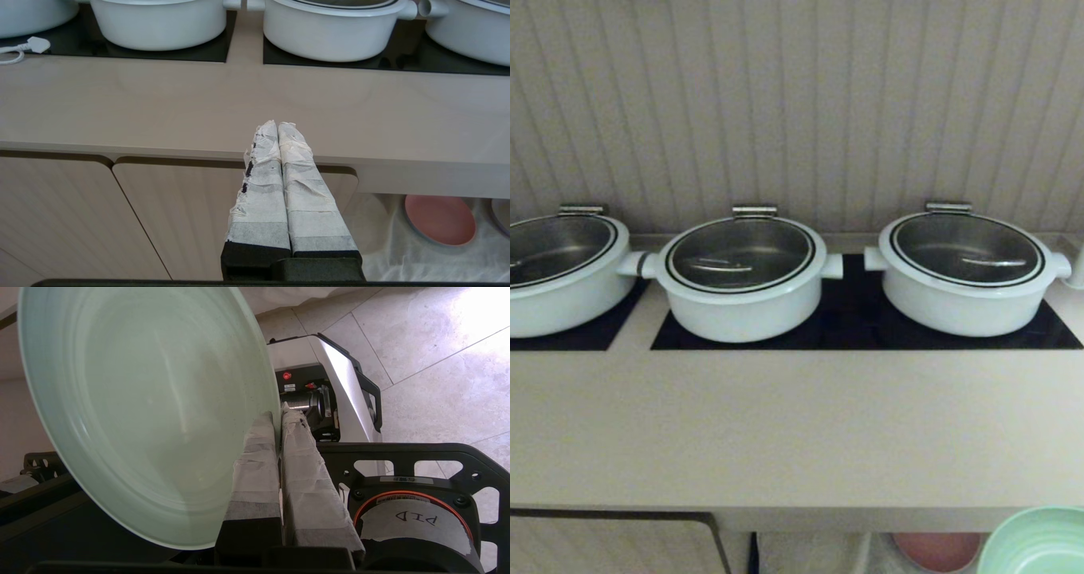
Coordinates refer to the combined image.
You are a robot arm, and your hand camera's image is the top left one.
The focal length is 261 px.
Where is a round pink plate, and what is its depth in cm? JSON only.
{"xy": [439, 219], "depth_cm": 78.4}
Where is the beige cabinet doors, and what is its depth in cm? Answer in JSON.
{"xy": [179, 214], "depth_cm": 50.9}
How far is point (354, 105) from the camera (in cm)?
48.0
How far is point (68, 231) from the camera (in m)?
0.58
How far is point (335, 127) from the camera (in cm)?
43.5
